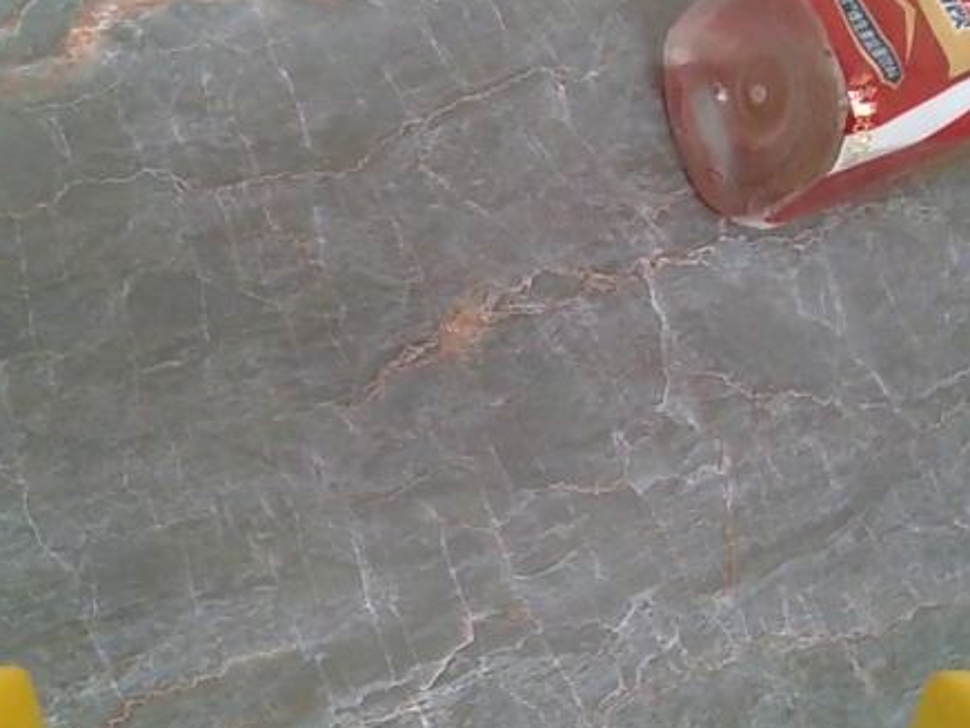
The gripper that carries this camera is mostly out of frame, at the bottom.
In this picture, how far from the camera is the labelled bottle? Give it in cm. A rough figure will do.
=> 21 centimeters
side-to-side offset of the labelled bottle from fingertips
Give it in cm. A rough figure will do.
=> Right by 9 centimeters
